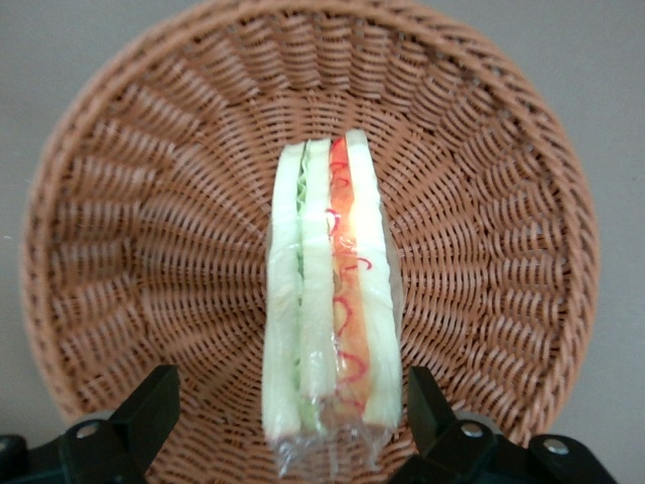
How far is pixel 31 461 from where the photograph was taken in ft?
0.329

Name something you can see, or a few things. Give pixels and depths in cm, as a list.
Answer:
- sandwich [329, 303]: 14.0 cm

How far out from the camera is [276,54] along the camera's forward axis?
0.679ft

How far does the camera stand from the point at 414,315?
24.1cm

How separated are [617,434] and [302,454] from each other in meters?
0.257

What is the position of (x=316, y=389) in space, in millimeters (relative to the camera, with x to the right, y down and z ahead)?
(-3, 47, 129)

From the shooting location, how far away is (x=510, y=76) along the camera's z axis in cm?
18.9

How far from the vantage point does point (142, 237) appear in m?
0.237

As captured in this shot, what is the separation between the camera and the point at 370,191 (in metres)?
0.162

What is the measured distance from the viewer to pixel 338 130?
22.9 cm

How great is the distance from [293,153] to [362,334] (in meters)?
0.093

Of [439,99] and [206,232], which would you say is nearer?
[439,99]

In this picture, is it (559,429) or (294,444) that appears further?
(559,429)

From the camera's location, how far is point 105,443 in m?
0.100

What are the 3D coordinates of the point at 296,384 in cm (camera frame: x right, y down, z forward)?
(-1.0, 4.6, 13.1)

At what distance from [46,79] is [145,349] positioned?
176 mm

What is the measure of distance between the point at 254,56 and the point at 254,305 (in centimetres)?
14.1

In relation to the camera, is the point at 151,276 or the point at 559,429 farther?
the point at 559,429
